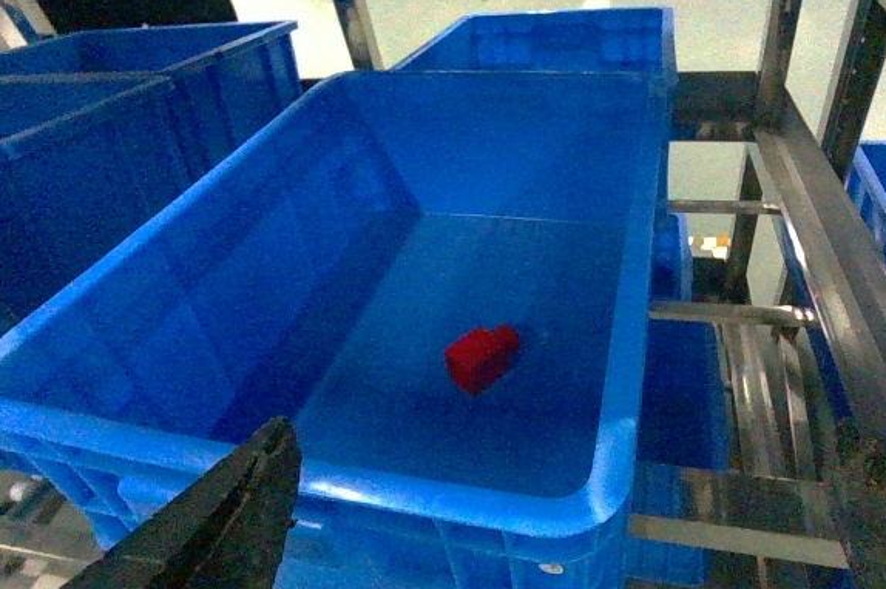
In the image, to move the blue box near (409,212) to the red block near (479,358), is the direction down or up?
down
Is the width of the red block near (479,358) too great for fingers that open to 2.3 cm? Return a boolean.
true
Tell me whether the red block near (479,358) has to head closer to the camera or farther from the camera to reach the blue box near (409,212).
farther
